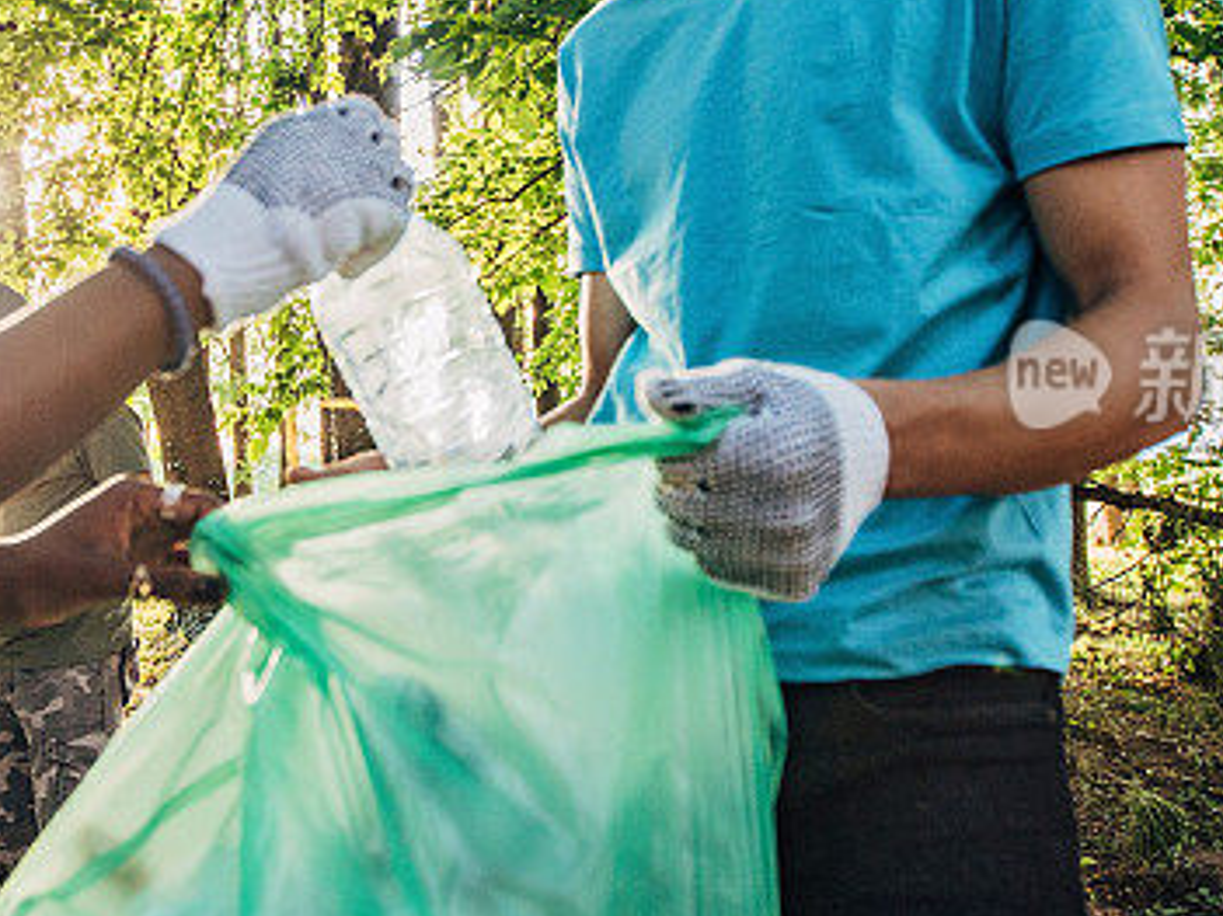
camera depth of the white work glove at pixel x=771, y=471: 92 centimetres.
